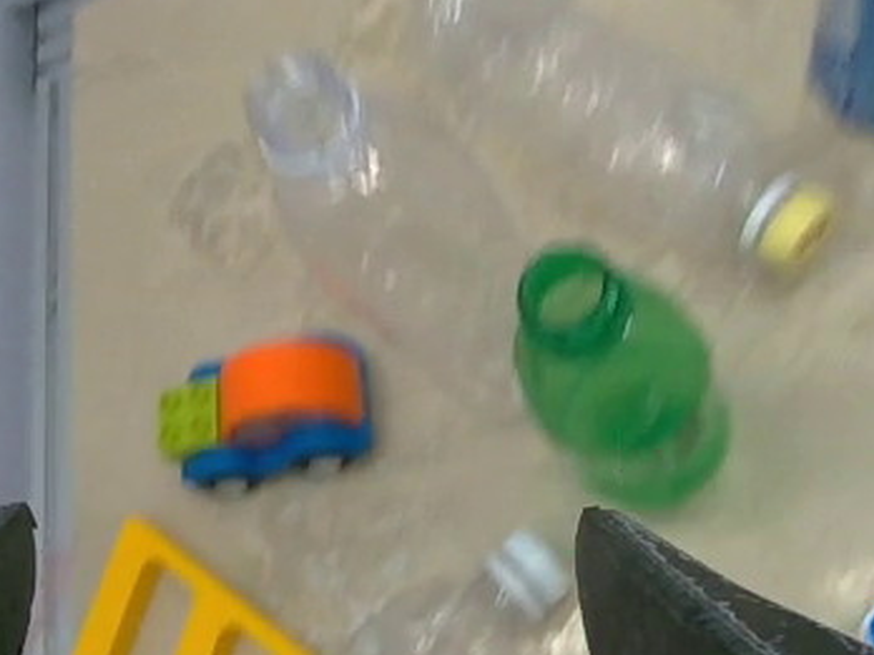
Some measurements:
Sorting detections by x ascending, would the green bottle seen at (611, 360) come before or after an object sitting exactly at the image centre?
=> after
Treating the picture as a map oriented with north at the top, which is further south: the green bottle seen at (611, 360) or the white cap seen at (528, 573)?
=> the white cap
